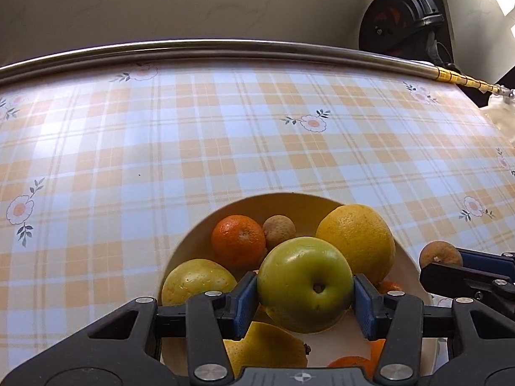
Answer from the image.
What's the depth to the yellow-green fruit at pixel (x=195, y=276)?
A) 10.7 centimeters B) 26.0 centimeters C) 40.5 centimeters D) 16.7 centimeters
D
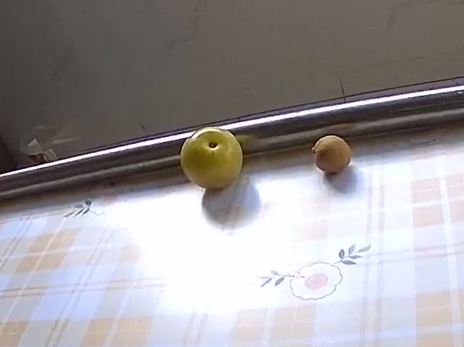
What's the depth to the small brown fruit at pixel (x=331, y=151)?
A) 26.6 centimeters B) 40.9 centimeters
B
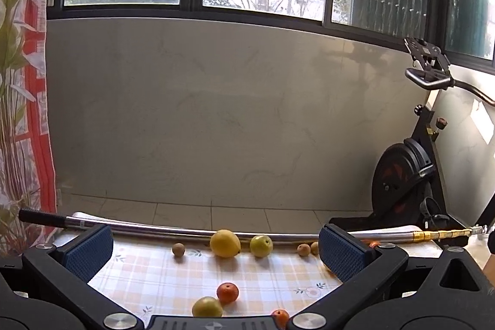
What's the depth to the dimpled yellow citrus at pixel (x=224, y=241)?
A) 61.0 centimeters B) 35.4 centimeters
A
